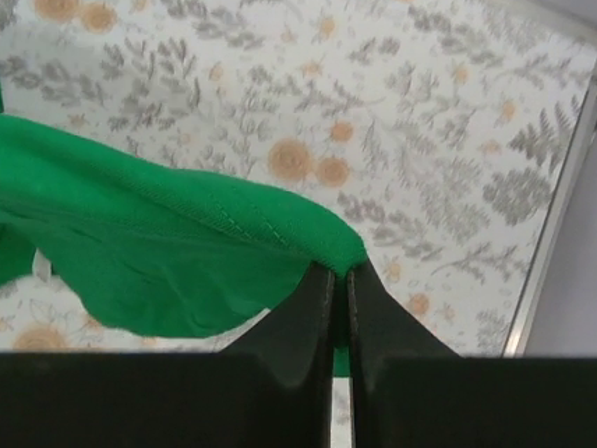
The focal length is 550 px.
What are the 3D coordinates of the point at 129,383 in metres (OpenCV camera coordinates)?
(-0.010, 0.010, 0.035)

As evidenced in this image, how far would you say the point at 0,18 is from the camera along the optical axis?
50.9cm

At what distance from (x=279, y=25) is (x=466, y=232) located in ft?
0.867

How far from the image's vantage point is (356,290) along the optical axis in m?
0.109

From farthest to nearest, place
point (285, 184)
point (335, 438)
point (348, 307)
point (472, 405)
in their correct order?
point (285, 184)
point (348, 307)
point (335, 438)
point (472, 405)

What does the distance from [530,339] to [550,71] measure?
0.263m

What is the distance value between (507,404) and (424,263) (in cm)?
47.7

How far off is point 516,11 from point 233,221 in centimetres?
50.6

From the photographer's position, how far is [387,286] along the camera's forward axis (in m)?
0.494

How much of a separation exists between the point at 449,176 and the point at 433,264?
0.084 meters

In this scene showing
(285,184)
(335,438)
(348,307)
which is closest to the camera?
(335,438)

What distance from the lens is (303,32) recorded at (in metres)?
0.518

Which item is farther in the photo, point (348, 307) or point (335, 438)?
point (348, 307)

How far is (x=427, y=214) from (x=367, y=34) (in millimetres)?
184

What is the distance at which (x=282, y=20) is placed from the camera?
1.700ft

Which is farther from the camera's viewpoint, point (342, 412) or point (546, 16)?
point (546, 16)

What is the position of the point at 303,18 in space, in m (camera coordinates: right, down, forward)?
(0.005, -0.198, 0.519)

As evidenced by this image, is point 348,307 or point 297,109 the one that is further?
point 297,109

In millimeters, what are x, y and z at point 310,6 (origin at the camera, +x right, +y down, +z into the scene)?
(11, -212, 521)

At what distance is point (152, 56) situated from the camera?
51.0 cm

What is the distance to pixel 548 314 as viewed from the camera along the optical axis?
1.591 feet

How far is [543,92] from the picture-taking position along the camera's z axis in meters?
0.518

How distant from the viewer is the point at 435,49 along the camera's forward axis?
1.705ft
